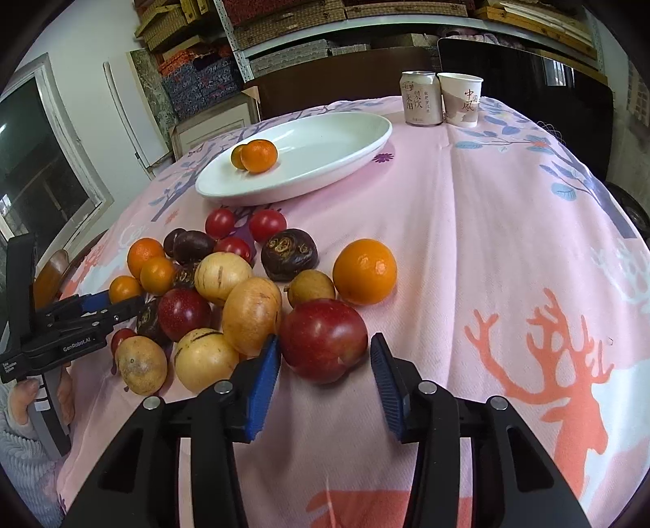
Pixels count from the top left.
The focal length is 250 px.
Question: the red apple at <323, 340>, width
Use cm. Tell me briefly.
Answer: The red apple at <323, 340> has a width of 3.9 cm.

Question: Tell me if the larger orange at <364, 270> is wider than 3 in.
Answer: no

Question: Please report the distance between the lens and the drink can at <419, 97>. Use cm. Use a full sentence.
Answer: From the lens, the drink can at <419, 97> is about 28.5 cm away.

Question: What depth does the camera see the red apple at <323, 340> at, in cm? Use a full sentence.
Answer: Along the camera's viewing axis, the red apple at <323, 340> is 10.1 cm out.

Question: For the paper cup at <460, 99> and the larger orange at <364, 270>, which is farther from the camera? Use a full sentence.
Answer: Given the paper cup at <460, 99> and the larger orange at <364, 270>, the farther one from the lens is the paper cup.

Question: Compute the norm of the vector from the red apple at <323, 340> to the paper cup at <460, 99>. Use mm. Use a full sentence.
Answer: The Euclidean distance from the red apple at <323, 340> to the paper cup at <460, 99> measures 381 mm.

